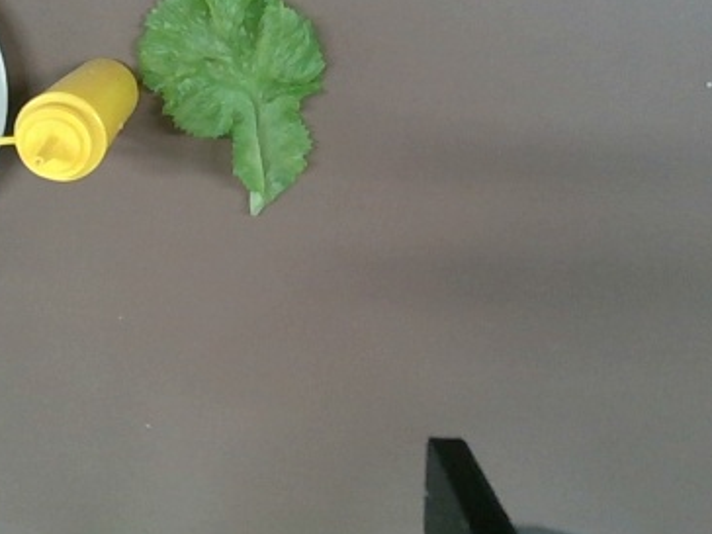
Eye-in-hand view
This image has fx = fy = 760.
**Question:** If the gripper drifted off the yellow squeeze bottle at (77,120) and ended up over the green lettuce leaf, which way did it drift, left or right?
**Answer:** Right.

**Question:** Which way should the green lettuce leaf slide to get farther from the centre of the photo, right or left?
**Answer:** Left.

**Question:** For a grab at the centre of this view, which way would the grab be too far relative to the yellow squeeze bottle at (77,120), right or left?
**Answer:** Right.

